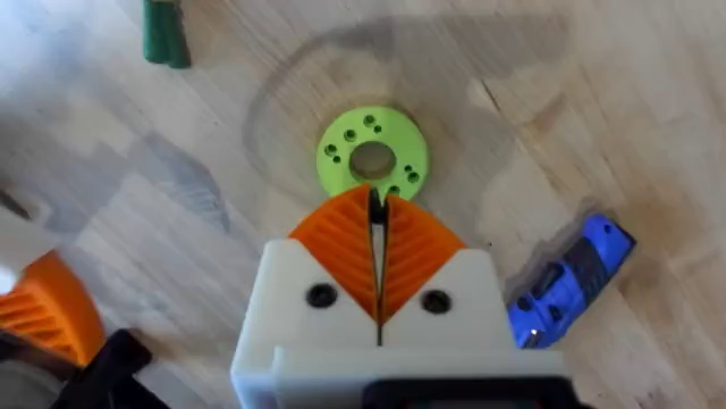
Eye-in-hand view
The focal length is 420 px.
Input: When you look at this picture and think about how far things are from the camera, which would you say is nearer, pixel x=335, y=213 or pixel x=75, y=205? Answer in JSON.
Output: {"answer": "pixel x=335, y=213"}
Input: Farther one, pixel x=573, y=160 or pixel x=391, y=353? Answer in JSON.
Output: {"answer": "pixel x=573, y=160"}
Input: Say how far pixel x=335, y=213 is from pixel x=573, y=160. (Unit: millimetres) Answer in JSON.
Output: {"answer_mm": 250}
